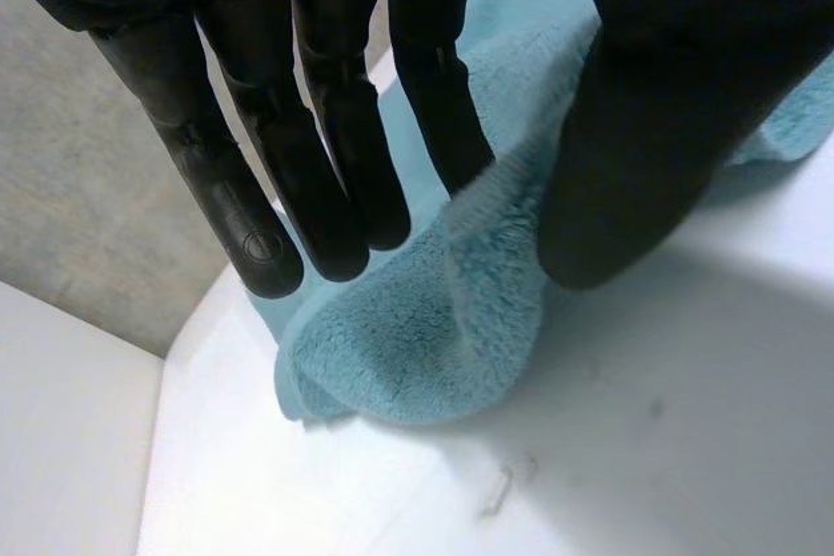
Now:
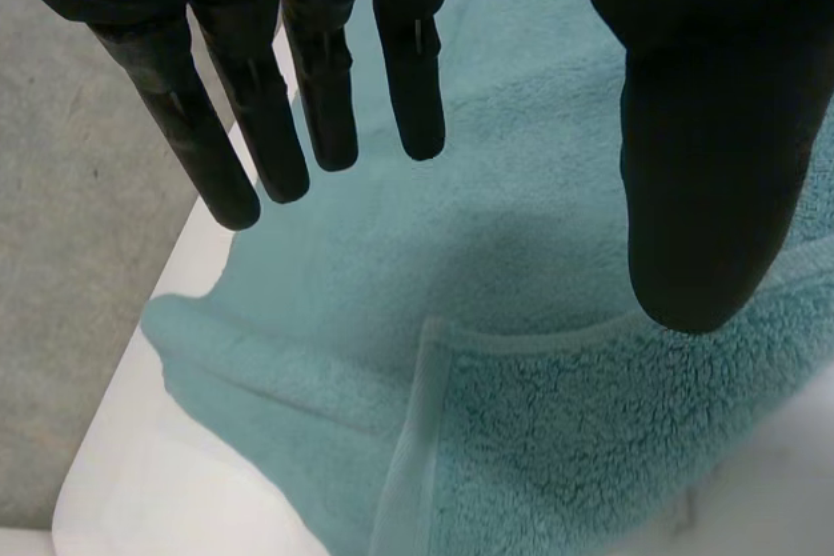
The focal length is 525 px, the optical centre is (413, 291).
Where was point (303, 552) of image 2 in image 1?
[279, 432]
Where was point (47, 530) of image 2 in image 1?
[163, 359]
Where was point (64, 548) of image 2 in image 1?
[167, 376]
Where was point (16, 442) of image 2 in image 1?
[156, 285]
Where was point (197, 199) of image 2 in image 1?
hidden
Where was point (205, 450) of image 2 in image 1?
[260, 333]
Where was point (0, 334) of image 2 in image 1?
[160, 197]
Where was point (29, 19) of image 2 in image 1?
out of view
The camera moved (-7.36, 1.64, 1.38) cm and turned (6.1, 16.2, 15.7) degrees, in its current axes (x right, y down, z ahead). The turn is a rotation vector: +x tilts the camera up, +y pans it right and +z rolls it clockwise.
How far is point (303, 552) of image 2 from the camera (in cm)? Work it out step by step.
Match in image 1: (279, 432)
Lens distortion: small
Without the rotation = (279, 432) rotated by (-6.1, -16.2, -15.7) degrees = (157, 573)
Shift in x = 157 - 303 = -146 px
Pixels from centre = 157 - 413 = -256 px
Depth = (focal length · move right - pixels from centre · move ahead) / shift = (525 · (-7.36) - (-256) · 1.38) / (-146) = (-3864 - (-353.28)) / (-146) = -3510.72 / (-146) = 24.0 cm
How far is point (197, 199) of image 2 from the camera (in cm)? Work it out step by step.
Match in image 1: hidden, so can't triangulate
Estimated depth ≈ 59.8 cm
